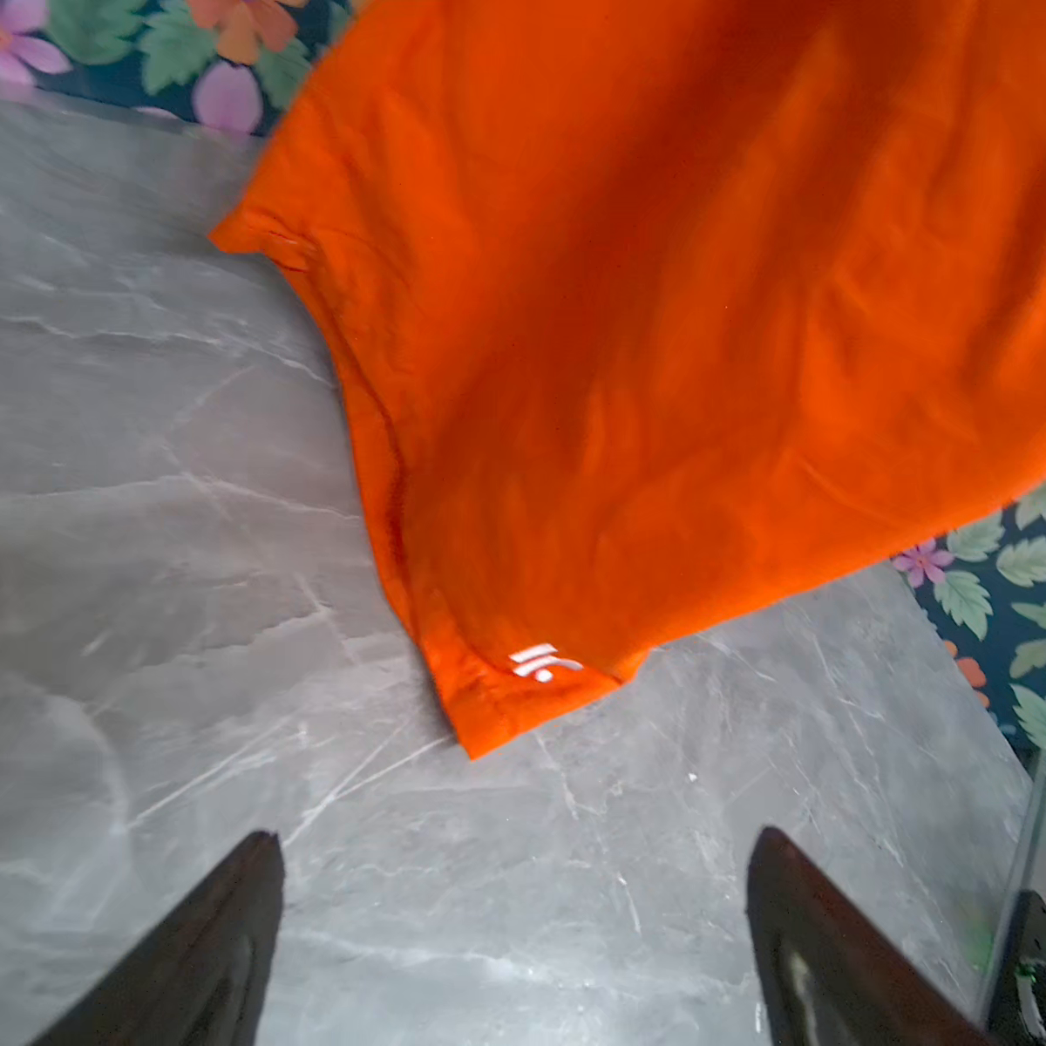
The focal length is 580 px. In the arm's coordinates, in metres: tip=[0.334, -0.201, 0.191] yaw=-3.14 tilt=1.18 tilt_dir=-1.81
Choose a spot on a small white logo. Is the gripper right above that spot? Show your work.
Small white logo: pixel (542, 665)
Going straight down, the gripper lands at: (269, 942)
Gap right in the image ~ 0.088 m
Gap up in the image ~ 0.102 m
Image right, in the arm's axes = (cos(yaw), sin(yaw)) = (cos(-3.14), sin(-3.14)) = (-1.000, -0.002)
Image up, in the arm's axes = (-sin(yaw), cos(yaw)) = (0.002, -1.000)
Move = gap right * image right + gap up * image up = 0.088 * (-1.000, -0.002) + 0.102 * (0.002, -1.000) = (-0.088, -0.102) m
Goal = tip + move = (0.334, -0.201) + (-0.088, -0.102) = (0.246, -0.303) m
Distance to move = sqrt((-0.088)**2 + (-0.102)**2) = 0.135 m
Lined up (within 0.02 m)? 0.135 >= 0.02, so no
